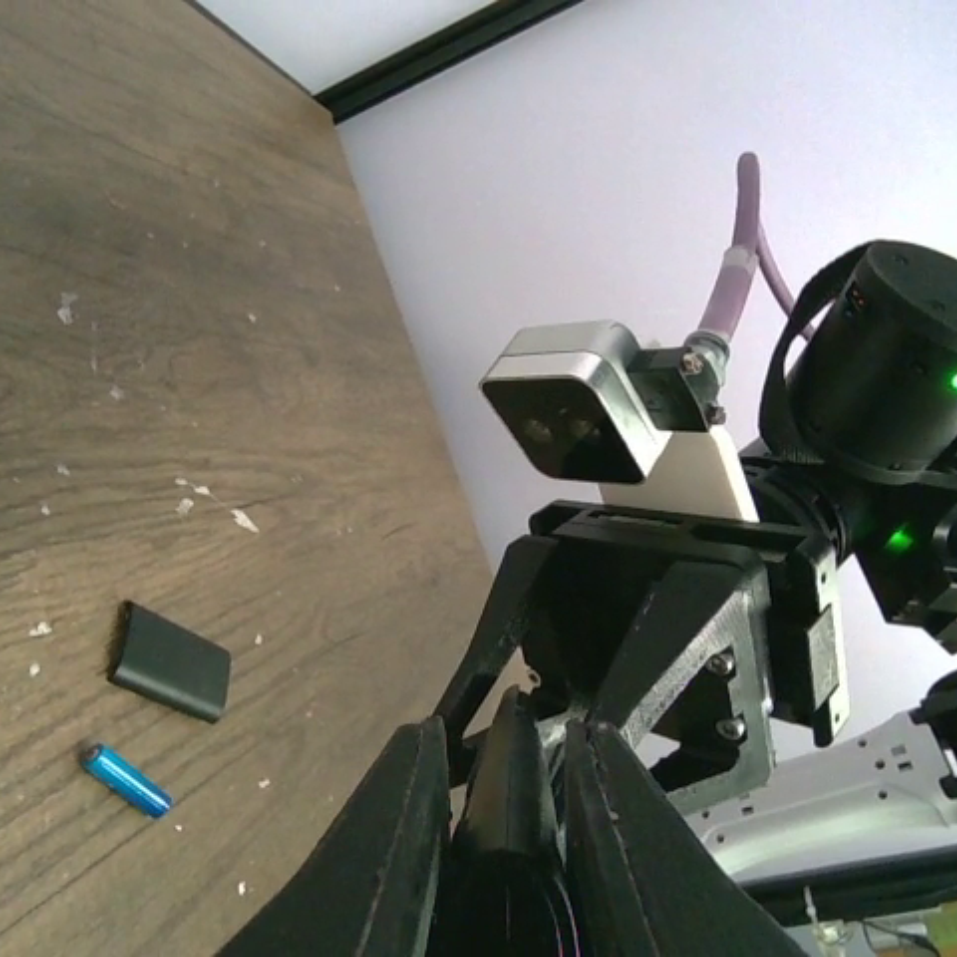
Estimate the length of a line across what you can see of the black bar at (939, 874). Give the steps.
Real span ≈ 5.0 cm
Edge pixels: (936, 853), (945, 902)
Span in the image = √((945 - 936)² + (902 - 853)²) = 50 px
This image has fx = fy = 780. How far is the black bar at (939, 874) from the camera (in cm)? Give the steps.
Depth = focal length × real span / span in the image = 780 × 5.0 / 50 = 78.0 cm
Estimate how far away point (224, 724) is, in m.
0.391
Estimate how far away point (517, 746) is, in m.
0.081
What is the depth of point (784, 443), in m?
0.271
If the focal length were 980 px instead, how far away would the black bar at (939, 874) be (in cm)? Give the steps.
Depth = focal length × real span / span in the image = 980 × 5.0 / 50 = 98.0 cm
